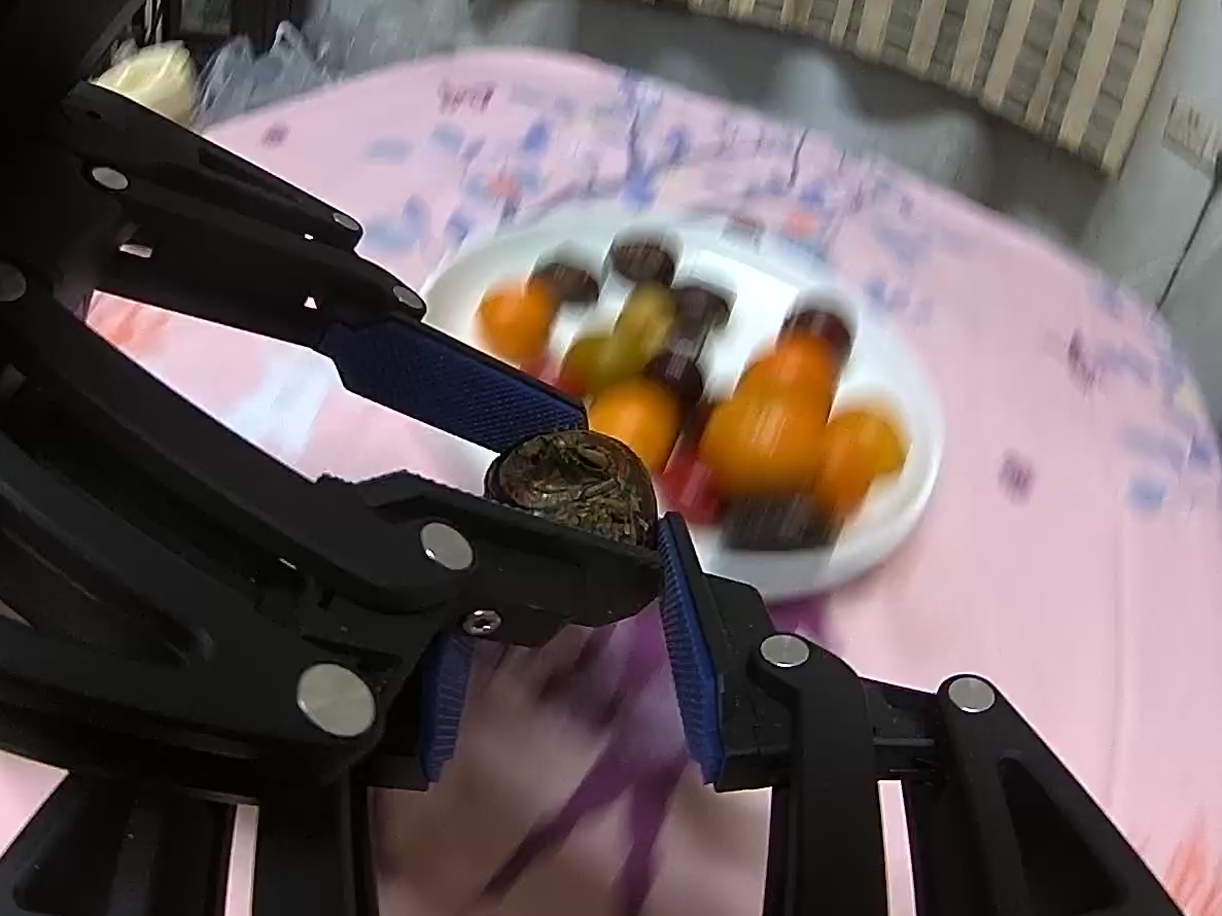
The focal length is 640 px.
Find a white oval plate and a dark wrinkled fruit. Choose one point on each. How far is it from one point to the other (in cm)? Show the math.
White oval plate: pixel (765, 276), depth ≈ 36.6 cm
Dark wrinkled fruit: pixel (582, 480), depth ≈ 11.6 cm
Offset in the image plane ≈ 13.8 cm
Depth offset = 36.6 - 11.6 = 25.0 cm
Distance = √(offset in the image plane² + depth offset²) = √(13.8² + 25.0²) = 28.6 cm
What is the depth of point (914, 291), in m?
0.422
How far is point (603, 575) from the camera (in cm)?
9.3
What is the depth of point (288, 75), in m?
1.105
